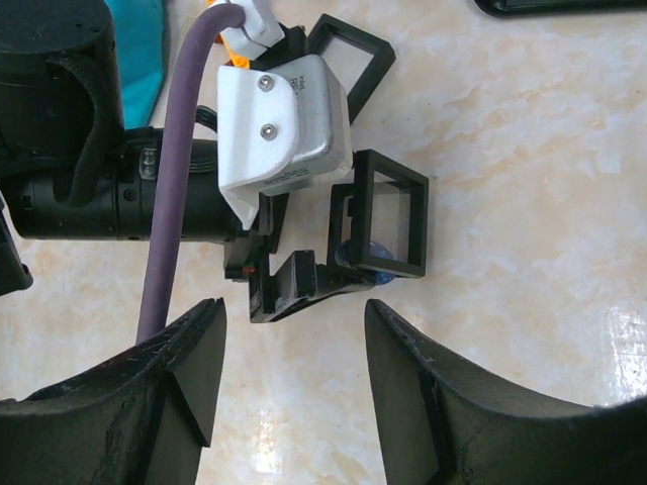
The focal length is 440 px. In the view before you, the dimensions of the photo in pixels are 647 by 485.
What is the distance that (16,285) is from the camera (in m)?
0.20

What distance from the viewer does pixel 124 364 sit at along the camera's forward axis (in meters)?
0.09

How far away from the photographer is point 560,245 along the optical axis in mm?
282

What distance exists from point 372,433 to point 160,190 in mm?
237

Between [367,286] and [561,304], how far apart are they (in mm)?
120

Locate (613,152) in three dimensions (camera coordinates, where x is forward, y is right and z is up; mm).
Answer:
(279, 180, 56)

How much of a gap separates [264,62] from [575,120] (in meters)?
0.22

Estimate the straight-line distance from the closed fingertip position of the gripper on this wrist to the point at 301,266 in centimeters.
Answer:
5.3

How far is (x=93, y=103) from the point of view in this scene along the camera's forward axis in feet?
0.55

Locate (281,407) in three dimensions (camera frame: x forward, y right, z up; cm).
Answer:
(33.7, -3.3, -12.8)

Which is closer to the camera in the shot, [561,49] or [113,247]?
[561,49]

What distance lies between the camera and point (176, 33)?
17.71 inches

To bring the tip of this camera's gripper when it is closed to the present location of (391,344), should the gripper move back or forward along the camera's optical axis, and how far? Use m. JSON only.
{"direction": "back", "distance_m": 0.043}

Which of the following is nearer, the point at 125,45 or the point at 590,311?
the point at 590,311

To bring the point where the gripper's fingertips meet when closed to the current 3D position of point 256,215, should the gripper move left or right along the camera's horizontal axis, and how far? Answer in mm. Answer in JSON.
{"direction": "left", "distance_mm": 20}

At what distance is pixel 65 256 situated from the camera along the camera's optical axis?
18.24 inches

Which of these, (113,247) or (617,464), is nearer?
(617,464)

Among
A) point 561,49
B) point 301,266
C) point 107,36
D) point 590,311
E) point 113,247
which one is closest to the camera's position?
point 107,36

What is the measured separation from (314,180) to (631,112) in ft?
0.74

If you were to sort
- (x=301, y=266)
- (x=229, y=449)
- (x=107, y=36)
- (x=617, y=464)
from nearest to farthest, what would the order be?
1. (x=617, y=464)
2. (x=107, y=36)
3. (x=301, y=266)
4. (x=229, y=449)

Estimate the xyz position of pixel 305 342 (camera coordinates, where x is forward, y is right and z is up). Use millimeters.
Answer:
(337, -14, -77)

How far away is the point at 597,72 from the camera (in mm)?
290

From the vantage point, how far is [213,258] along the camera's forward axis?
15.15 inches

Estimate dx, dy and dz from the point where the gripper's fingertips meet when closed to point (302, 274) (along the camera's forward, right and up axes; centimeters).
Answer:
(5.1, 0.2, 0.7)

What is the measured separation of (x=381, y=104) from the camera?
34.6 cm

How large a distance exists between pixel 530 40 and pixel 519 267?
0.16 meters
